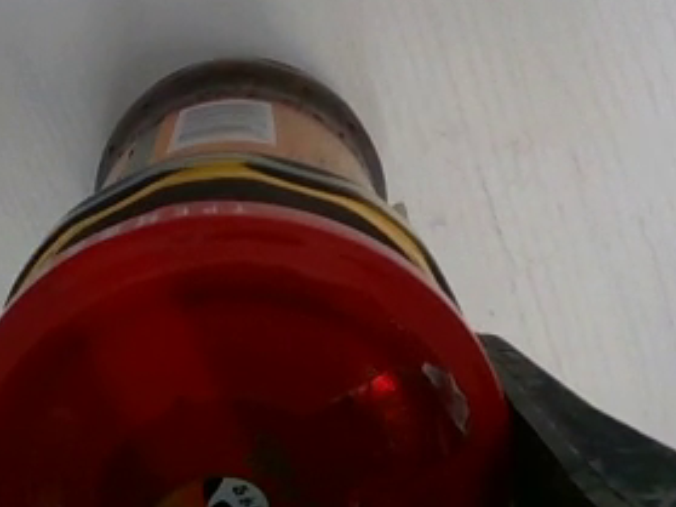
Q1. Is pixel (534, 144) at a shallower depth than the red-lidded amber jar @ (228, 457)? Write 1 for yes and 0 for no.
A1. 0

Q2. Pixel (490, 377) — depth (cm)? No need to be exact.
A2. About 11 centimetres

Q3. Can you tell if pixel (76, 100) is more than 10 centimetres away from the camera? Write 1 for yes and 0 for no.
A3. 1

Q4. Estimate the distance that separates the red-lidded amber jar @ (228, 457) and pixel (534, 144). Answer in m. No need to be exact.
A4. About 0.15 metres

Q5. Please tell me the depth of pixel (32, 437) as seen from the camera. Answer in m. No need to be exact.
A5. About 0.10 metres

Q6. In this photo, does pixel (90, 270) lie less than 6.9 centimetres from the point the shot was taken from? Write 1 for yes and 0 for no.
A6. 0

